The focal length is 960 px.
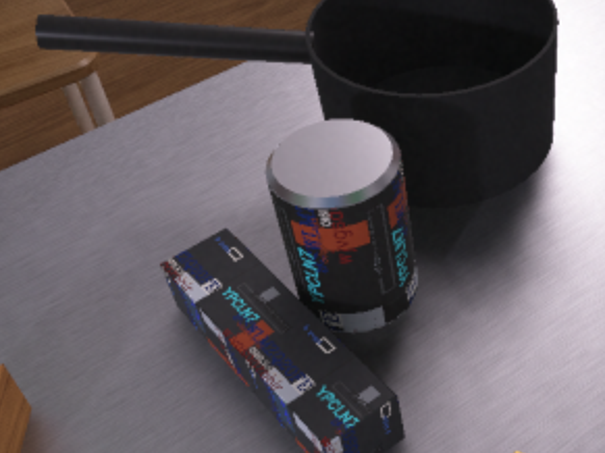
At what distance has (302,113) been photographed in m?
0.75

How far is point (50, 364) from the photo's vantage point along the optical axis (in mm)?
608

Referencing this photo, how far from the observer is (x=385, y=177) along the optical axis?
1.683 ft

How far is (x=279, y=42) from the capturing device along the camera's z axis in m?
0.65

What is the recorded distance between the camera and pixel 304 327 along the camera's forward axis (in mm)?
539

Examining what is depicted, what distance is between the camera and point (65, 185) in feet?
2.40

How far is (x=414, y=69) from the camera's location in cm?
76.0

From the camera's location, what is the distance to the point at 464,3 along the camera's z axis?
0.71 meters

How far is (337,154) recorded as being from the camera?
531 mm
